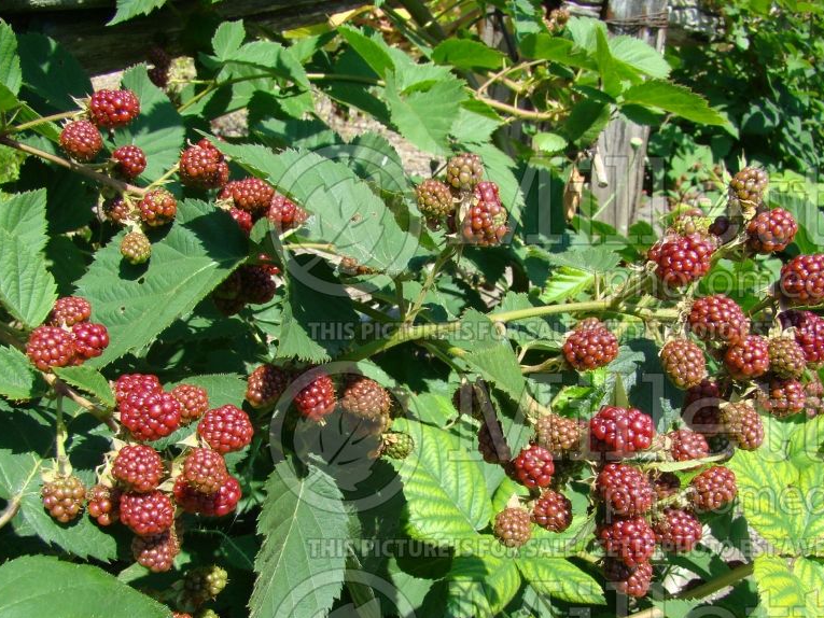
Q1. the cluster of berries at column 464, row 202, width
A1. 0.030 m

